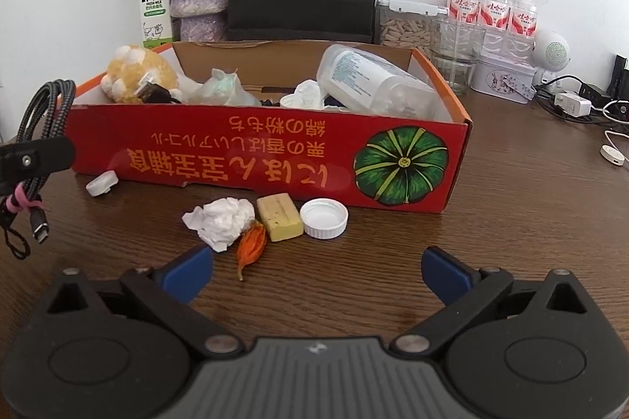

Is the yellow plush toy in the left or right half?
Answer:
Left
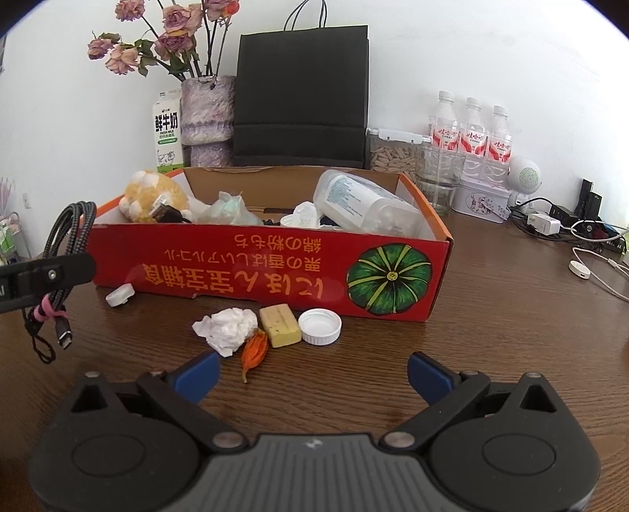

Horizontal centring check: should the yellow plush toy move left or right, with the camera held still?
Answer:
Right
